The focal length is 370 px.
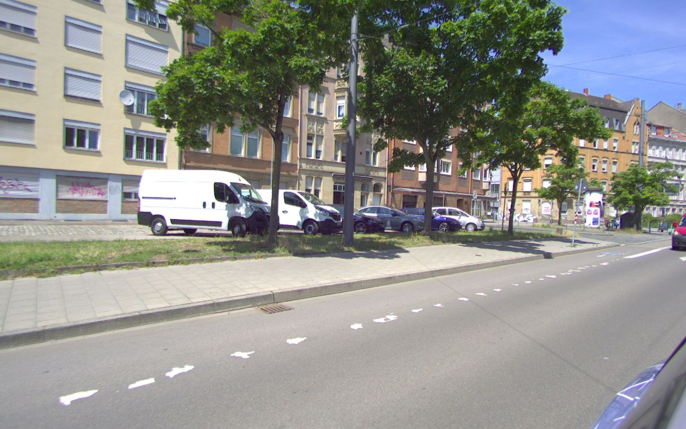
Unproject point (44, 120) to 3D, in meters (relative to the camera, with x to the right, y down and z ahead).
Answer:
(-16.14, -4.88, 19.38)

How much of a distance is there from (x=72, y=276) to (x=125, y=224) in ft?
54.2

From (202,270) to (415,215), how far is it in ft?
46.4

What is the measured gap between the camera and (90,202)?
826 inches

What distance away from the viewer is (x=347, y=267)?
330 inches

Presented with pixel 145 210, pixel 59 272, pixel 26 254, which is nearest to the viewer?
pixel 59 272

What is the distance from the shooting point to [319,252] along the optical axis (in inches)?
403

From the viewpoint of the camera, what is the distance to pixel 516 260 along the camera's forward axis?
460 inches

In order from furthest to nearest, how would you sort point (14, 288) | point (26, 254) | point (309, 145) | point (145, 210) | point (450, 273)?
point (309, 145), point (145, 210), point (450, 273), point (26, 254), point (14, 288)

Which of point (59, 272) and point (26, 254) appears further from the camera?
point (26, 254)

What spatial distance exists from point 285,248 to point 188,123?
13.7 feet

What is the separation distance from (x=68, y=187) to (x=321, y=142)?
60.8 feet

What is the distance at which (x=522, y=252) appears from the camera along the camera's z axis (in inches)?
506

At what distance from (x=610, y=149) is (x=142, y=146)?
67.0m

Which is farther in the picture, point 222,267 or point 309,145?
point 309,145

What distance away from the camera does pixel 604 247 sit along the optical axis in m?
17.1

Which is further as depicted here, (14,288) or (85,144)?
(85,144)

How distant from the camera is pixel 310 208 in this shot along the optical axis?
1514 centimetres

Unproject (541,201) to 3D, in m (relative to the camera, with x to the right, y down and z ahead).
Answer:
(26.92, -1.72, 50.34)

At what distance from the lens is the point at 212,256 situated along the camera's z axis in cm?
847

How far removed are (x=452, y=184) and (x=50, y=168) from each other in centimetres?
3729

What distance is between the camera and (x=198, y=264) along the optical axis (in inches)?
308

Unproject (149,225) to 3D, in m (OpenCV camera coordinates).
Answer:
(-7.44, 0.39, 13.88)
